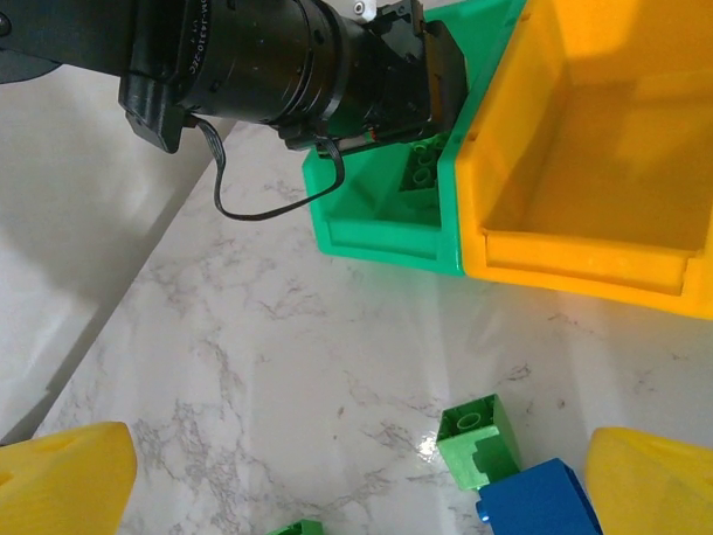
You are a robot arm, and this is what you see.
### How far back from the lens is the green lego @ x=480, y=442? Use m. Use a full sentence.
As far as I can tell, the green lego @ x=480, y=442 is 0.215 m from the camera.

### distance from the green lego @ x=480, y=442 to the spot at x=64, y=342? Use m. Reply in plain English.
Straight-line distance, the green lego @ x=480, y=442 to the spot at x=64, y=342: 0.550 m.

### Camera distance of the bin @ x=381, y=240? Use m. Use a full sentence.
The camera's distance to the bin @ x=381, y=240 comes out to 0.302 m.

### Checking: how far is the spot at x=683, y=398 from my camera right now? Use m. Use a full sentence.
The picture puts the spot at x=683, y=398 at a depth of 0.204 m.

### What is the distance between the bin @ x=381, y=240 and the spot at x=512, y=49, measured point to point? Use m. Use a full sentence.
distance from the bin @ x=381, y=240 to the spot at x=512, y=49 is roughly 0.134 m

